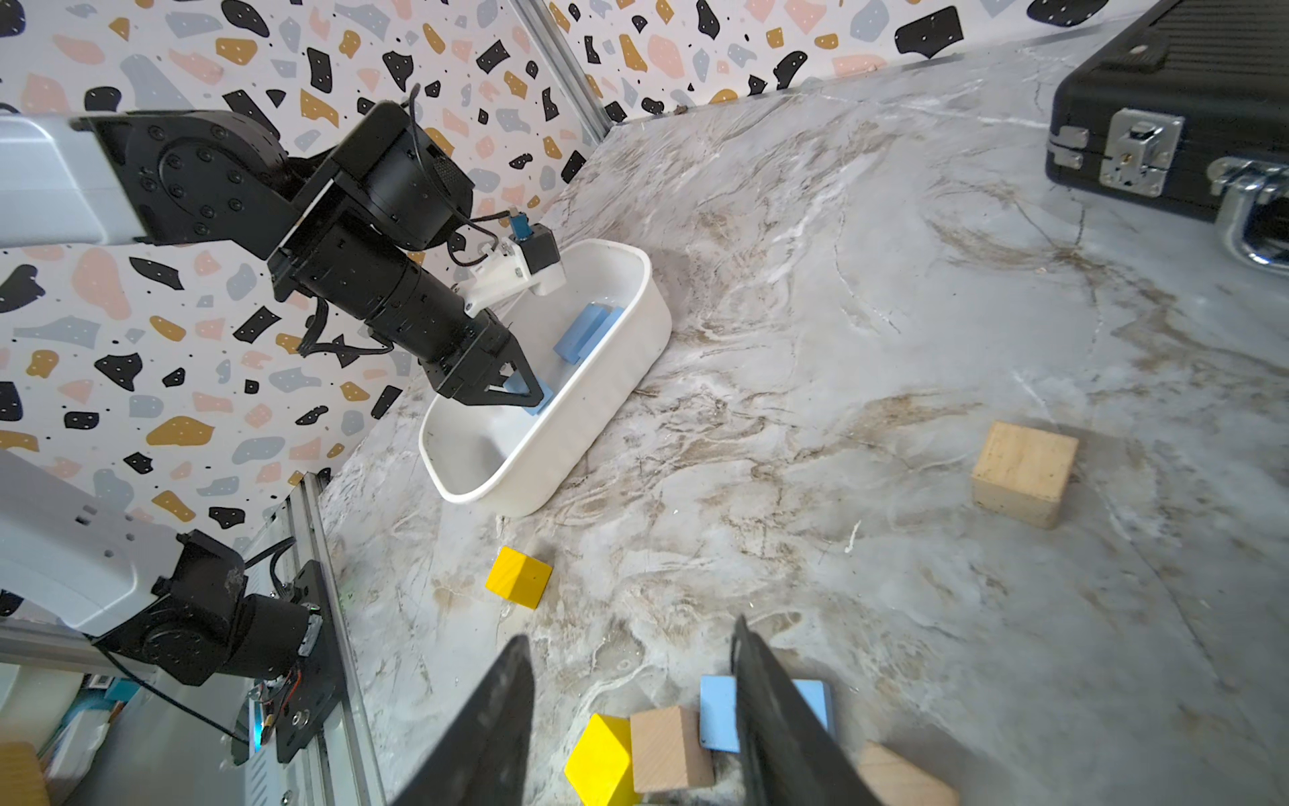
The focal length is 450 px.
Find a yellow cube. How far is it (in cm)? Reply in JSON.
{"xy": [521, 575], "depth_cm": 31.8}
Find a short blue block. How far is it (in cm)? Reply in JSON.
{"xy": [593, 314], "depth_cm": 46.0}
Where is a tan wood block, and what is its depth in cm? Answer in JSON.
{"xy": [1027, 457], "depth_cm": 19.3}
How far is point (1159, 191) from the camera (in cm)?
23.0
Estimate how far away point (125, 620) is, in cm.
33.2
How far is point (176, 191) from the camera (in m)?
0.238
